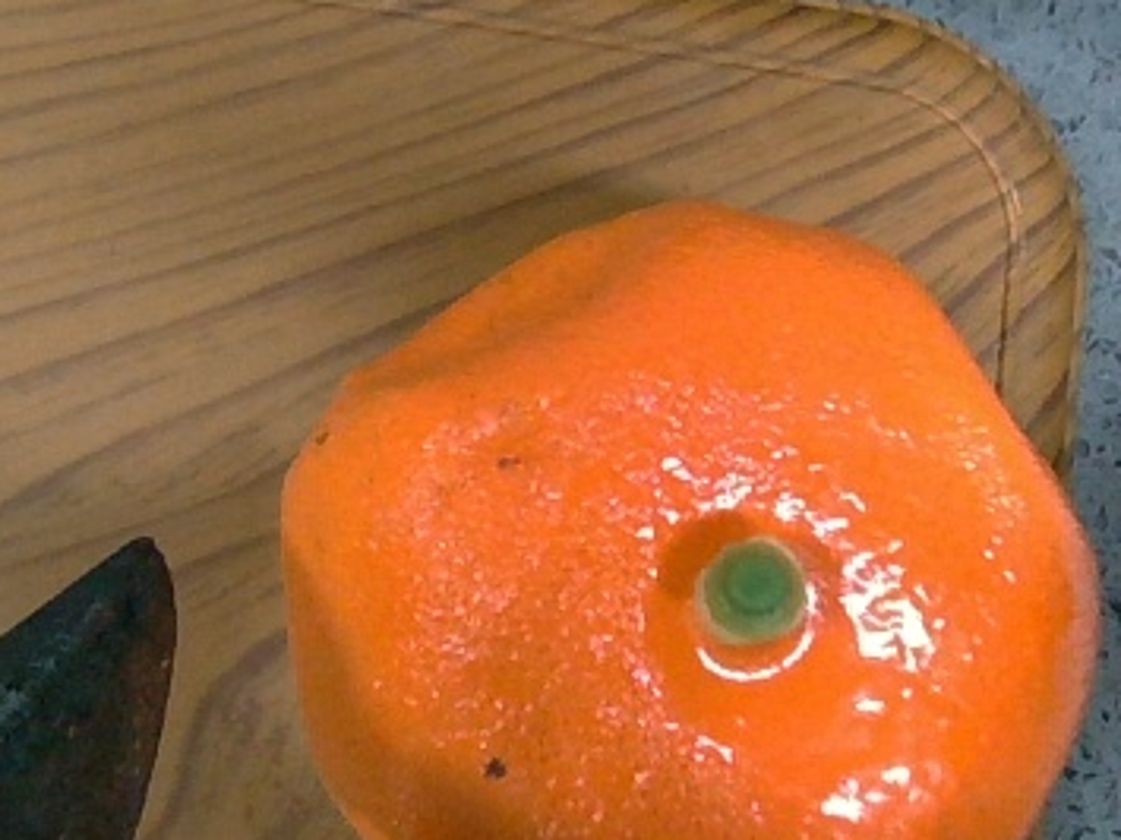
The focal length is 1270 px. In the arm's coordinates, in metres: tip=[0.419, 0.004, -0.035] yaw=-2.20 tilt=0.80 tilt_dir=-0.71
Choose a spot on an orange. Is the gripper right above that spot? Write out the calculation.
Orange: at (686, 611)
Spot straight below the gripper: (699, 591)
Offset right in the image ≈ -0.003 m
Offset up in the image ≈ -0.003 m
Image right, in the arm's axes = (cos(yaw), sin(yaw)) = (cos(-2.20), sin(-2.20)) = (-0.589, -0.808)
Image up, in the arm's axes = (-sin(yaw), cos(yaw)) = (0.808, -0.589)
Move = offset right × image right + offset up × image up = -0.003 × (-0.589, -0.808) + (-0.003) × (0.808, -0.589) = (-0.001, 0.004) m
Target = tip + move = (0.419, 0.004) + (-0.001, 0.004) = (0.418, 0.008) m
Distance to move = √((-0.001)² + 0.004²) = 0.004 m
Lined up (within 0.02 m)? 0.004 < 0.02, so yes
